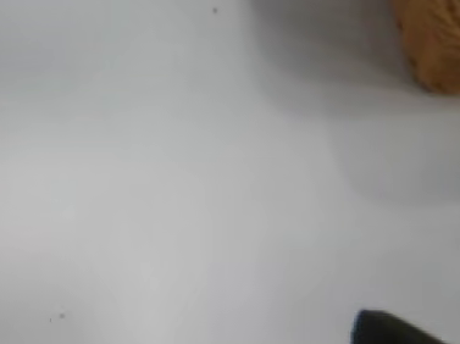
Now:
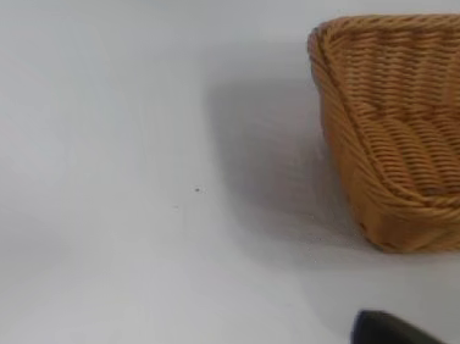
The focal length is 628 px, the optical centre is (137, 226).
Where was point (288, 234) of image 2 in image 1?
[321, 69]
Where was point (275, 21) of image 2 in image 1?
out of view
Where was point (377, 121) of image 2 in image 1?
out of view
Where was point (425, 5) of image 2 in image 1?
out of view
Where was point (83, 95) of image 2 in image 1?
out of view
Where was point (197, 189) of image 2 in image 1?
[214, 7]
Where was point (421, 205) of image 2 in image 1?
out of view
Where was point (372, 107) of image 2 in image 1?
out of view
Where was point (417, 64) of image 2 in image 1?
out of view
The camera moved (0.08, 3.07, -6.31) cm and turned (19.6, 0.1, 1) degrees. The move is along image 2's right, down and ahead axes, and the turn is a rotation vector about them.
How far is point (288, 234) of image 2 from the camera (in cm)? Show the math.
Match in image 1: (321, 69)
Lens distortion: small
With the camera's turn undone = (321, 69) rotated by (-19.6, -0.1, -1) degrees = (314, 284)
Parallax in y = 284 − 234 = 50 px
Pixels from centre = 284 − 226 = 58 px
Depth = (focal length × move down − pixels from centre × move ahead) / parallax = (628 × 3.07 − 58 × (-6.31)) / 50 = (1927.96 − (-365.98)) / 50 = 2293.94 / 50 = 45.9 cm
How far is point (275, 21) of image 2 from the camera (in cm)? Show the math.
Match in image 1: out of view, so can't triangulate
Depth ≈ 63.9 cm
